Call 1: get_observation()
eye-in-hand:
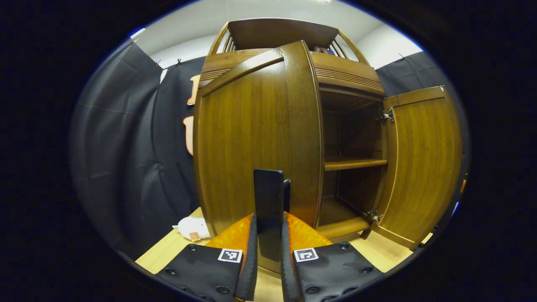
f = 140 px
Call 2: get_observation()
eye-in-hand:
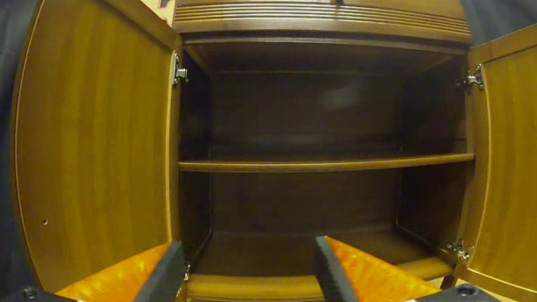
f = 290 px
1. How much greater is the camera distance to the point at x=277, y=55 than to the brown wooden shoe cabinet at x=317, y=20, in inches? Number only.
5.1
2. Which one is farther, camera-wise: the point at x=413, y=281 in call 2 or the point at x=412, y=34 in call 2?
point at x=412, y=34 in call 2
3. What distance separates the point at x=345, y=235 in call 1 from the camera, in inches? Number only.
12.4
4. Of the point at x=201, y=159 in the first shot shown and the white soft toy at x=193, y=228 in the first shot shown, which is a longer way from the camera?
white soft toy at x=193, y=228 in the first shot shown
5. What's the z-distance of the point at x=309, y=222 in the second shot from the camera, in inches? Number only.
31.6
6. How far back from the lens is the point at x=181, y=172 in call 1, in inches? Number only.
31.5
